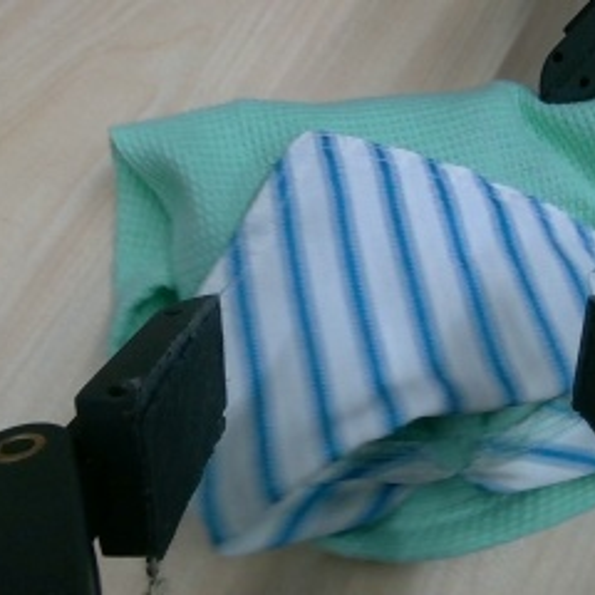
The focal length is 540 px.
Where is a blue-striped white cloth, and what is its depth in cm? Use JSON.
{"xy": [402, 278], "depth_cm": 11.9}
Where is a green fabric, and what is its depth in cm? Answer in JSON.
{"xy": [194, 157], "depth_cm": 14.6}
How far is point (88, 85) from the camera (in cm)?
17.5
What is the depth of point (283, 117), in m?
0.152
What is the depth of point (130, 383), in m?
0.067
